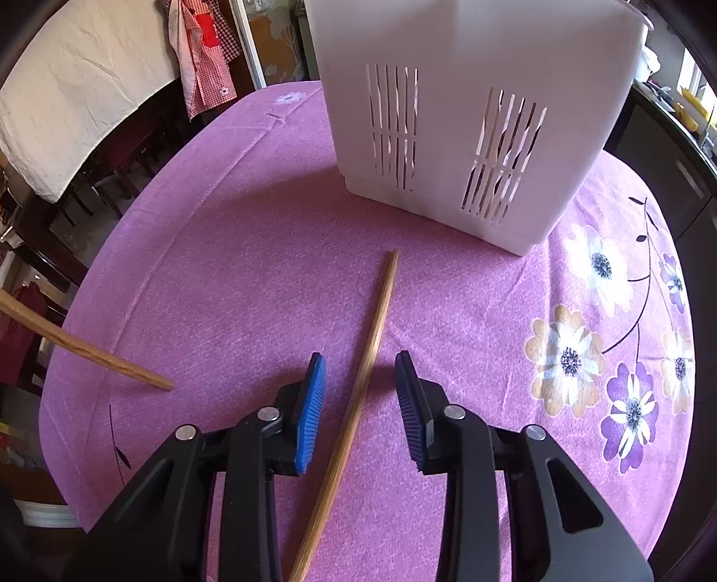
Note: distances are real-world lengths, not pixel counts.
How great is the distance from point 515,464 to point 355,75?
16.3 centimetres

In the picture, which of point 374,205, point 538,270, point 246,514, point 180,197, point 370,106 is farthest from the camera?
point 180,197

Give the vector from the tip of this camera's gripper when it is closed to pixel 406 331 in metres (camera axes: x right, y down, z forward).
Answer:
(0.024, -0.018, 0.007)

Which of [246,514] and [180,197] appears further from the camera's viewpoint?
[180,197]

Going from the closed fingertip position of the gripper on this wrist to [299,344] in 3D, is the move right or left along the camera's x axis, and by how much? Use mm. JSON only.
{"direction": "left", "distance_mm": 30}

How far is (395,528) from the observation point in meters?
0.09

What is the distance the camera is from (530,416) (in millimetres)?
109

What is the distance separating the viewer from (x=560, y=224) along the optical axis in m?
0.16

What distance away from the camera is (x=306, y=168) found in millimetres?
202

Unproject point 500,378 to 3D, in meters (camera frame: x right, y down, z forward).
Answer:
(0.072, 0.041, 0.120)

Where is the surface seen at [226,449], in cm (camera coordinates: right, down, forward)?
(-3.9, 4.6, 6.6)

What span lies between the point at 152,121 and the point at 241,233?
1.81 m

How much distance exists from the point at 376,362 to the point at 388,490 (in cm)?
6.3

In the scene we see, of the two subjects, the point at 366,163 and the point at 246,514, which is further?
the point at 366,163

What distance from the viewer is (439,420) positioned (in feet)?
0.25

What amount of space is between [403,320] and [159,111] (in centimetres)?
202.4

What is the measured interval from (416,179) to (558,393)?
14.1cm

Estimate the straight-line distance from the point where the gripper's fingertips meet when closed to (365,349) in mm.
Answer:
11

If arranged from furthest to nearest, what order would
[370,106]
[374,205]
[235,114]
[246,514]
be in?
[235,114] > [374,205] > [370,106] > [246,514]

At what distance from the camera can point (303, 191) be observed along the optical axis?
0.19 metres

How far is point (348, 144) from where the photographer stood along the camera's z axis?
0.462 ft

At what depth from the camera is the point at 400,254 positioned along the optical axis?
0.16 metres

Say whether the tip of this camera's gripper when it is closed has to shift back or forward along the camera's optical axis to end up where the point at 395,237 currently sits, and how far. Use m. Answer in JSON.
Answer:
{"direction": "forward", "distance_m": 0.033}

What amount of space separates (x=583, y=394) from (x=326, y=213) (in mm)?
195

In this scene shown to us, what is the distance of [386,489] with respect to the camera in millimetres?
103

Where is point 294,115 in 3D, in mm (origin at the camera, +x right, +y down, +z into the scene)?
(-69, -200, 253)

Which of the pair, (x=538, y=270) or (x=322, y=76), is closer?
(x=322, y=76)
